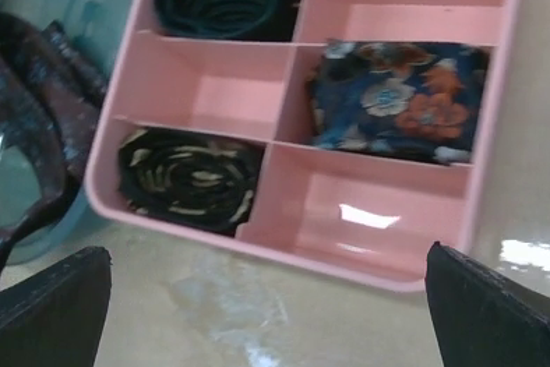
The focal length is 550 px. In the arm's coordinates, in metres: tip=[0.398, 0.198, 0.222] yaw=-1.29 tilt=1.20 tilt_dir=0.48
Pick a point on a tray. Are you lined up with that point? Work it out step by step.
Tray: pixel (372, 258)
Going straight down, the gripper lands at: (386, 291)
Error right in the picture ~ -0.031 m
Error up in the picture ~ 0.028 m
Picture right, in the arm's axes = (cos(yaw), sin(yaw)) = (cos(-1.29), sin(-1.29)) = (0.277, -0.961)
Picture up, in the arm's axes = (-sin(yaw), cos(yaw)) = (0.961, 0.277)
Move = error right * picture right + error up * picture up = -0.031 * (0.277, -0.961) + 0.028 * (0.961, 0.277) = (0.018, 0.038) m
Goal = tip + move = (0.398, 0.198) + (0.018, 0.038) = (0.416, 0.236) m
Length of the move = sqrt(0.018**2 + 0.038**2) = 0.042 m
Lined up (within 0.02 m)? 0.042 >= 0.02, so no
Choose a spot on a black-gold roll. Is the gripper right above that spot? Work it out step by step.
Black-gold roll: pixel (187, 177)
Going straight down, the gripper lands at: (386, 291)
Error right in the picture ~ -0.145 m
Error up in the picture ~ 0.086 m
Picture right, in the arm's axes = (cos(yaw), sin(yaw)) = (cos(-1.29), sin(-1.29)) = (0.277, -0.961)
Picture up, in the arm's axes = (-sin(yaw), cos(yaw)) = (0.961, 0.277)
Move = error right * picture right + error up * picture up = -0.145 * (0.277, -0.961) + 0.086 * (0.961, 0.277) = (0.042, 0.163) m
Goal = tip + move = (0.398, 0.198) + (0.042, 0.163) = (0.440, 0.361) m
Length of the move = sqrt(0.042**2 + 0.163**2) = 0.168 m
Lined up (within 0.02 m)? 0.168 >= 0.02, so no
